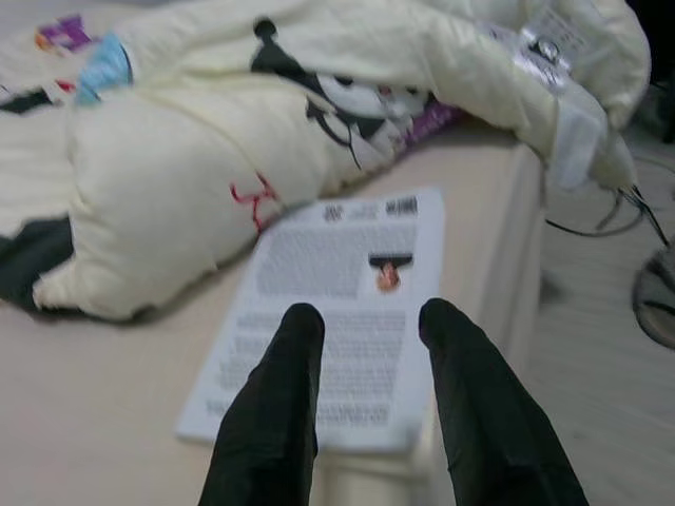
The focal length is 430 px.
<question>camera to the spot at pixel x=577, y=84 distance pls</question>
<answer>404 mm</answer>
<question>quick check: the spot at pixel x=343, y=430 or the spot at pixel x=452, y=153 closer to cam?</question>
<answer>the spot at pixel x=343, y=430</answer>
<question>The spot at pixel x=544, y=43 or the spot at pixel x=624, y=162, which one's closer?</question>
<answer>the spot at pixel x=544, y=43</answer>
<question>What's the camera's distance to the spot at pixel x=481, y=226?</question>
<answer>331 mm</answer>
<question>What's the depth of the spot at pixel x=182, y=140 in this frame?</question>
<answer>281 mm</answer>
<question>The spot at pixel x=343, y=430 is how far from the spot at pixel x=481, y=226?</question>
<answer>188 mm</answer>
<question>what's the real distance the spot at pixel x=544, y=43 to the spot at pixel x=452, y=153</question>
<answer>132 mm</answer>
